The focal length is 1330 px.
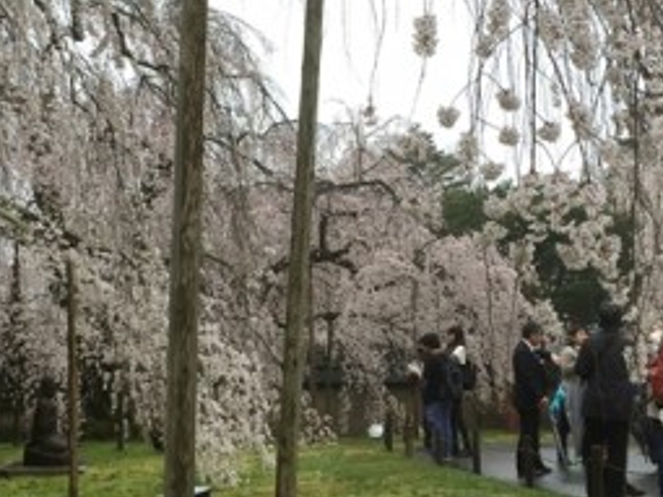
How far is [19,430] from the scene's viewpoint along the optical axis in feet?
84.3

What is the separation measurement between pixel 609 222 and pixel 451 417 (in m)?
14.2

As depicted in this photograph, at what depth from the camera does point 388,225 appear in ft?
87.8

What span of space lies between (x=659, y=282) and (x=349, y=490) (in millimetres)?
9987

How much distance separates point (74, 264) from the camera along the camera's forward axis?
1105 centimetres

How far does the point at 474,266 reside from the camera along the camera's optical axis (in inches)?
1064

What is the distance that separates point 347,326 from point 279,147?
17913 millimetres

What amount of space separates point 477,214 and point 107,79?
2118cm

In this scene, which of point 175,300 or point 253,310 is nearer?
point 175,300

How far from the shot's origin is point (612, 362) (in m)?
9.91

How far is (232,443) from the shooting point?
9.07 meters

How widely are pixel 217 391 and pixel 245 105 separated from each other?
188 centimetres

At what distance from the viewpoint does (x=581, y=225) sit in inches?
146

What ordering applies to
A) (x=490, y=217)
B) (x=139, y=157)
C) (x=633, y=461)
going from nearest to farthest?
(x=490, y=217)
(x=139, y=157)
(x=633, y=461)

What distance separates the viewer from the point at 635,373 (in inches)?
141

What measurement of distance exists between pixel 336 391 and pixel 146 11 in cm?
2271

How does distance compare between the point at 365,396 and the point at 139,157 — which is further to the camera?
the point at 365,396

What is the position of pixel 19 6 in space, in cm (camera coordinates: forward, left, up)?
(656, 156, 121)

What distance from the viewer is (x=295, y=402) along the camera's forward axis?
7.30m

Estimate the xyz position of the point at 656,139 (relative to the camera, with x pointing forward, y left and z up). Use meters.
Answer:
(3.28, -0.80, 0.27)

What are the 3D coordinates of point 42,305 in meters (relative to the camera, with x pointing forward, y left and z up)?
(20.39, 4.41, -0.87)

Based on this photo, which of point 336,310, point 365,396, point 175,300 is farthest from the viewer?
point 365,396

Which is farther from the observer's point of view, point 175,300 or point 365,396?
point 365,396
